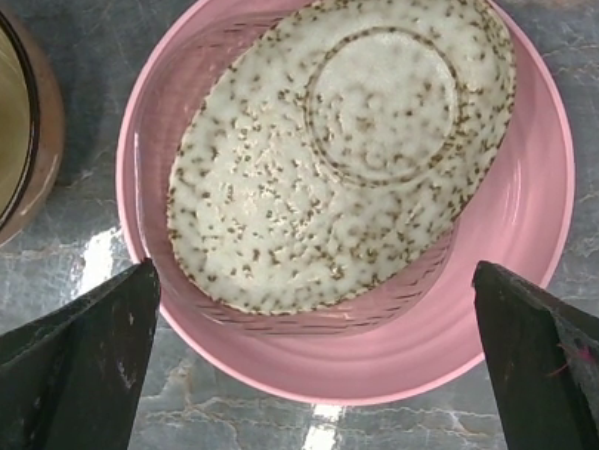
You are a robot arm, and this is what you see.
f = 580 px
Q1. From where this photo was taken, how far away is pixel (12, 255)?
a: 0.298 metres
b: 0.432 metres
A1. a

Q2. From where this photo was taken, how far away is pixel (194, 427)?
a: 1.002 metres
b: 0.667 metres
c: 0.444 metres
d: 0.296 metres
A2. d

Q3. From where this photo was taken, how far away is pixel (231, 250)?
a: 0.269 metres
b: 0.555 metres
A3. a

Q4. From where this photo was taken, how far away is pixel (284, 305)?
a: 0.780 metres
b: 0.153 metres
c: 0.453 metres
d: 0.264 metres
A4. d

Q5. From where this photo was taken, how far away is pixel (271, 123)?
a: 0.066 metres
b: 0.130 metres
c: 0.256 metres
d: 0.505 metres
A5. c

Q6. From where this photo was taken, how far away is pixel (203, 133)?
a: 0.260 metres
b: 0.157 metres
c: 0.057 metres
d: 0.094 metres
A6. a

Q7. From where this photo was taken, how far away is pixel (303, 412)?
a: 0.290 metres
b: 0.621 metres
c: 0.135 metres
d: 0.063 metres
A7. a

